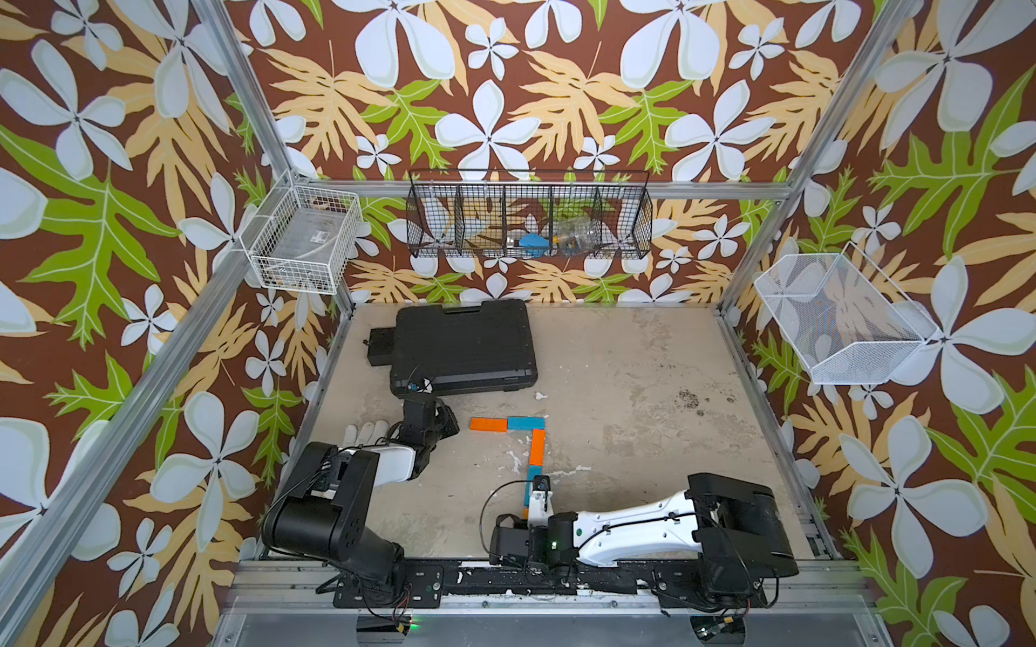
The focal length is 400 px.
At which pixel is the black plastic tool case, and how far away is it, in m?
(430, 351), 1.023 m
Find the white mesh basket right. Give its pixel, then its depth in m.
(846, 325), 0.809 m
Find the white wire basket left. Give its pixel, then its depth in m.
(298, 239), 0.865 m
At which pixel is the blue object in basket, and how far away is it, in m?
(536, 245), 0.946 m
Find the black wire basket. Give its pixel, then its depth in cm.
(482, 213), 98.3 cm
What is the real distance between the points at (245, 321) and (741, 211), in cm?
119.4
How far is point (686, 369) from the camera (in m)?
1.089
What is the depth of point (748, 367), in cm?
115.1
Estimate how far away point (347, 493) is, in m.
0.466
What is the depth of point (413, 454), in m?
0.675
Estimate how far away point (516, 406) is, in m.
1.012
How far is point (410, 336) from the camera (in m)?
1.061
